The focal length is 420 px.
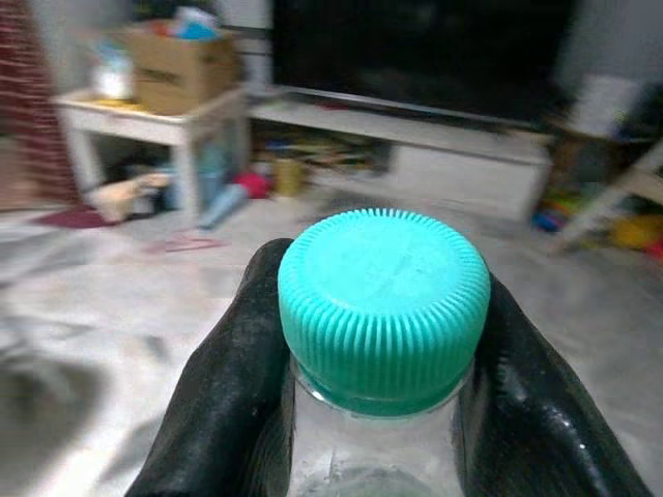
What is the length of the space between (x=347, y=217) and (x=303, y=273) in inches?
0.58

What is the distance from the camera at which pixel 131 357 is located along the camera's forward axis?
1.039 m

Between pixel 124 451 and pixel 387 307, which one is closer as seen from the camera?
pixel 387 307

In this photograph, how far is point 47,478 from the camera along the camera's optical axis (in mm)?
837

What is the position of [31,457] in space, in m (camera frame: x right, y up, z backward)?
(-0.616, -0.436, -0.863)

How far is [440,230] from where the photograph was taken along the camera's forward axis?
0.070 metres

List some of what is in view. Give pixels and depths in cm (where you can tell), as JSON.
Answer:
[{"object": "clear bottle", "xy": [373, 456]}, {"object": "dark screen", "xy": [414, 53]}, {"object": "teal cap", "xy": [383, 305], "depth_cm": 5.8}]

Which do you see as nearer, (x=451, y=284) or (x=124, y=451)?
(x=451, y=284)

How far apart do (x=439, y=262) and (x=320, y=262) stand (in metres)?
0.018

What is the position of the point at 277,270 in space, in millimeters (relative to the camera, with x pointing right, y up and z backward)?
(-10, -5, -75)

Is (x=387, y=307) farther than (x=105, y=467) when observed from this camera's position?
No

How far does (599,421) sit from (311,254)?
0.048 m

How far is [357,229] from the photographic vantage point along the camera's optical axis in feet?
0.227

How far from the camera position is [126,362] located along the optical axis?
1.026m

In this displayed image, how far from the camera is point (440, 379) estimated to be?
0.060 meters

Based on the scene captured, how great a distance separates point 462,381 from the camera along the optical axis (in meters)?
0.065

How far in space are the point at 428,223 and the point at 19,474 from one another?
1101mm

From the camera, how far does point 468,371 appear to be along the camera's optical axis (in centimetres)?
6.5
